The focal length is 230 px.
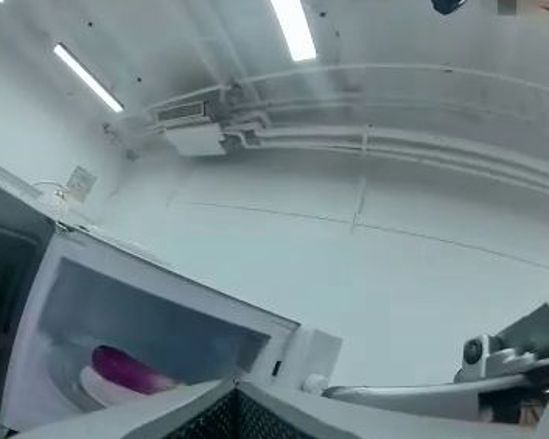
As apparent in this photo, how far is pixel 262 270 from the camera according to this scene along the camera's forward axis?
2.279 meters

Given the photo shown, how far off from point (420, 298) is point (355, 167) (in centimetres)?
152.7

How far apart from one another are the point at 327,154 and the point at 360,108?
2.118 ft

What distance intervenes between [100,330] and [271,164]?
283.2 cm

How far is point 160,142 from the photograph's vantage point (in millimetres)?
3838

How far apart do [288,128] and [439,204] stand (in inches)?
66.31

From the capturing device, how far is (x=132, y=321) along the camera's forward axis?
40.2cm

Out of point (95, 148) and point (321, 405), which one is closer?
point (321, 405)

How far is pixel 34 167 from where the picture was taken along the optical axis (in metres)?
2.566

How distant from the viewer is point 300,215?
249.4 cm

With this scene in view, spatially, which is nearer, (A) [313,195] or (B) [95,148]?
(A) [313,195]

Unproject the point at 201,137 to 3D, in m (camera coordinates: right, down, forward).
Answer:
(-0.938, -1.105, 2.999)

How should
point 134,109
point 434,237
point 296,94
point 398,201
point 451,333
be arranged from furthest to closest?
point 134,109
point 296,94
point 398,201
point 434,237
point 451,333

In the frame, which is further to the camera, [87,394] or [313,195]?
[313,195]

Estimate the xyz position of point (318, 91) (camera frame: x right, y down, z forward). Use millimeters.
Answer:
(510, -1460, 2594)

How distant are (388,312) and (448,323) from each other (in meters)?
0.517

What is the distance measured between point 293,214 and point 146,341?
7.239 feet

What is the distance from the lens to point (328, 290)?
6.579 ft

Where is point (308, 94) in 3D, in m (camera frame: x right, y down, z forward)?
(0.407, -1.432, 2.619)

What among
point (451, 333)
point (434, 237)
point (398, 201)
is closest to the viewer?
point (451, 333)

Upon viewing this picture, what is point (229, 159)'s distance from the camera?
3316 millimetres

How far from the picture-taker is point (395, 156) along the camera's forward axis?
2.150 metres

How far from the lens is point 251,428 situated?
0.073 meters
